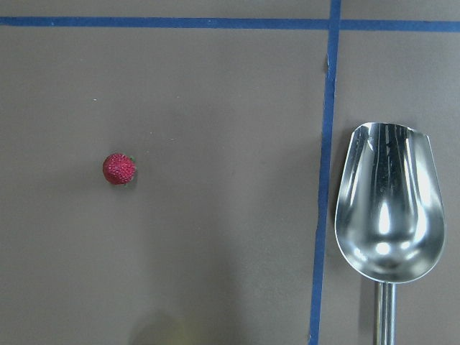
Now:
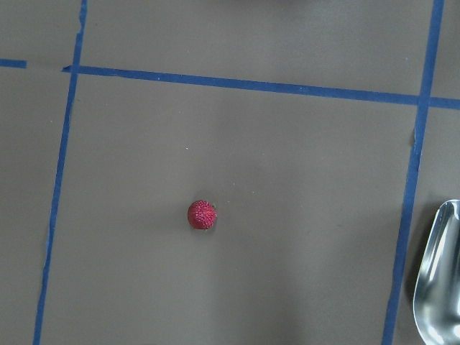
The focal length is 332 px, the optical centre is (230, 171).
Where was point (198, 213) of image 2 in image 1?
[111, 166]
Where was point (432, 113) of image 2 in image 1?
[343, 37]
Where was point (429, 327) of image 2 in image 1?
[354, 249]
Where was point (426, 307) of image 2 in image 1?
[350, 231]
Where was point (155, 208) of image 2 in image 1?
[69, 169]
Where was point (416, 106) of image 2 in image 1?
[327, 31]
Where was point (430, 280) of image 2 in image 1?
[350, 204]
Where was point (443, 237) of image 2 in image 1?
[360, 161]
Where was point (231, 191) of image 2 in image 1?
[149, 140]
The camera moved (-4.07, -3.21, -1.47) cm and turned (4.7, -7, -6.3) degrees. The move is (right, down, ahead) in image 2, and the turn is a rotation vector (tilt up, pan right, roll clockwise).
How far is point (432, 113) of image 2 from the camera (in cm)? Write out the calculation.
In image 1: (343, 37)
Lens distortion: small
Corrected for the turn = (343, 37) rotated by (-4.7, 7, 6.3) degrees = (400, 77)
Parallax in y = 77 − 113 = -36 px
Pixels from centre = 77 − 171 = -94 px
Depth = (focal length × move down − pixels from centre × move ahead) ÷ parallax = (332 × (-3.21) − (-94) × (-1.47)) ÷ (-36) = (-1065.72 − 138.18) ÷ (-36) = -1203.9 ÷ (-36) = 33.4 cm
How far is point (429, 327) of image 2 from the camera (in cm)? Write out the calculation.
In image 1: (354, 249)
Lens distortion: small
Corrected for the turn = (354, 249) rotated by (-4.7, 7, 6.3) degrees = (395, 300)
Parallax in x = 395 − 429 = -34 px
Pixels from centre = 395 − 230 = 165 px
Depth = (focal length × move right − pixels from centre × move ahead) ÷ parallax = (332 × (-4.07) − 165 × (-1.47)) ÷ (-34) = (-1351.24 − (-242.55)) ÷ (-34) = -1108.69 ÷ (-34) = 32.6 cm
